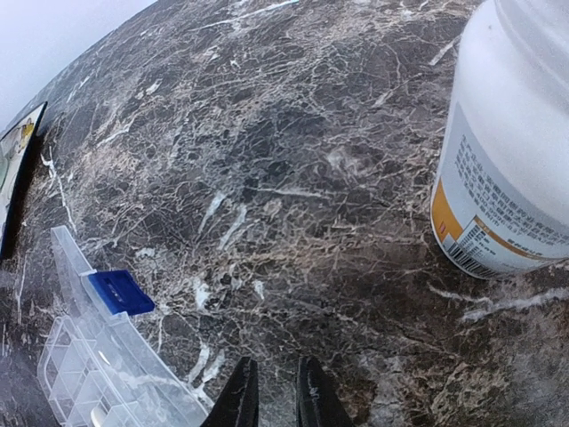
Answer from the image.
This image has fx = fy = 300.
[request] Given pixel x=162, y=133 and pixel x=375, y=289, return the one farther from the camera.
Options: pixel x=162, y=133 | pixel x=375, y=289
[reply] pixel x=162, y=133
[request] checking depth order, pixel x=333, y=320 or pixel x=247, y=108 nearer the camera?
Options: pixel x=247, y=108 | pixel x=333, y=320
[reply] pixel x=333, y=320
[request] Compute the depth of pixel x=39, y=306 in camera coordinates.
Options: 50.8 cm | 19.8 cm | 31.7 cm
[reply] 19.8 cm
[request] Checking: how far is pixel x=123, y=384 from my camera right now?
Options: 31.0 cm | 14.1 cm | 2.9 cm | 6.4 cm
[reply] 14.1 cm
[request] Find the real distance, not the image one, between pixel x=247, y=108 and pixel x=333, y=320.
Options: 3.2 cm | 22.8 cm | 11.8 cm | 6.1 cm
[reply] 11.8 cm
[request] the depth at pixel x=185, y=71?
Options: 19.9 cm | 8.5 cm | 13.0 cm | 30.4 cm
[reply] 19.9 cm
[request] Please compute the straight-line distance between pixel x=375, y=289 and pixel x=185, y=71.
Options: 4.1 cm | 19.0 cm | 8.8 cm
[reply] 19.0 cm
